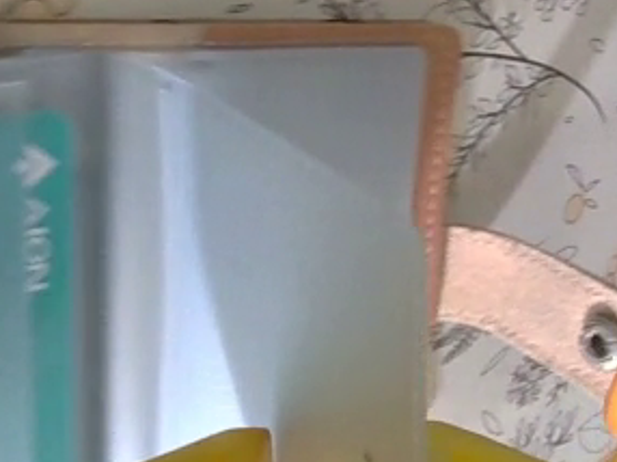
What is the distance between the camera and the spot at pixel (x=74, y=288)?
0.110 m

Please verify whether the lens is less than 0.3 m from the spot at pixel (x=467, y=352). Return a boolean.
true

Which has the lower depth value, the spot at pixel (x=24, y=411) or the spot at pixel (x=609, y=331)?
the spot at pixel (x=24, y=411)

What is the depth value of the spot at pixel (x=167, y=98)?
0.113 m

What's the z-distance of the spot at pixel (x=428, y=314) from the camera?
0.182 m

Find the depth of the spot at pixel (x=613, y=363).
0.152 m

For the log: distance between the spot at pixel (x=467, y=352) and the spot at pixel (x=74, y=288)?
0.115 m

